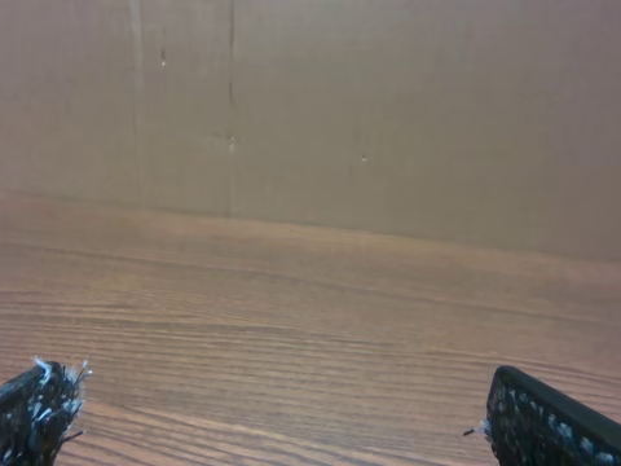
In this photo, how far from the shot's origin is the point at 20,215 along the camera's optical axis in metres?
0.600

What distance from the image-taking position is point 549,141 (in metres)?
0.573

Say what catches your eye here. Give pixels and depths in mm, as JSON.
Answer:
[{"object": "plain brown backboard", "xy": [393, 117], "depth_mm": 580}]

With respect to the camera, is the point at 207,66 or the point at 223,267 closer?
the point at 223,267

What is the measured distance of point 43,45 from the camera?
1.924 feet

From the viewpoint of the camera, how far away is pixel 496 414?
9.5 centimetres

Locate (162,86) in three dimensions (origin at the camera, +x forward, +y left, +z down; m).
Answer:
(0.593, 0.215, -0.213)

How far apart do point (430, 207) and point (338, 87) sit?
0.217m

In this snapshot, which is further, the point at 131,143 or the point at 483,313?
the point at 131,143

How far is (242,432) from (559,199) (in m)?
0.531

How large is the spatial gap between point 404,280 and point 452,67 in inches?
11.04

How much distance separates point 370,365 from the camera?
378mm

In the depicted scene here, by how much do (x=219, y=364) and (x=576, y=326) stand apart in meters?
0.375

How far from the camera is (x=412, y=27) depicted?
53.5 cm

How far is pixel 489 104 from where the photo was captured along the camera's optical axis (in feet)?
1.844

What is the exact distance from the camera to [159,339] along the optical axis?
383mm

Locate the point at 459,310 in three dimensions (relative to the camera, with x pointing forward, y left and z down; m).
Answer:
(0.472, -0.164, 0.085)
